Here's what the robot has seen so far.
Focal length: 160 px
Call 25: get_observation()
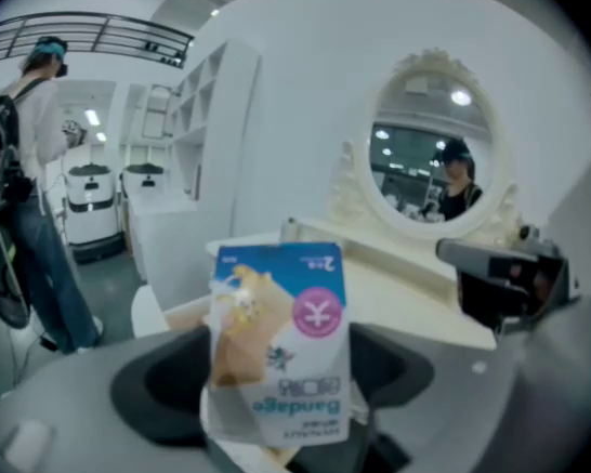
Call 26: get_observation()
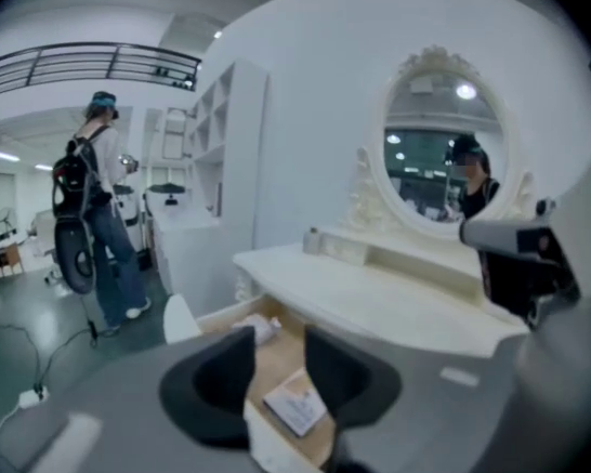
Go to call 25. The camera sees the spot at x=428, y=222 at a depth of 45.5 cm.
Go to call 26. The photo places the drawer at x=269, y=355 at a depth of 30.1 cm.
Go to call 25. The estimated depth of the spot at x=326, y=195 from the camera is 65.3 cm.
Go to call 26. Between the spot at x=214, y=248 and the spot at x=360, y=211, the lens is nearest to the spot at x=360, y=211.
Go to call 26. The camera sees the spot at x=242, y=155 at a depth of 92.8 cm.
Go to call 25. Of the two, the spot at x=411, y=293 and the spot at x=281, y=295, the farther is the spot at x=411, y=293.
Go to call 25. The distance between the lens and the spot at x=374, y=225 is 54.4 cm.
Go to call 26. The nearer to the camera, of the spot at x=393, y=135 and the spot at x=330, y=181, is the spot at x=393, y=135.
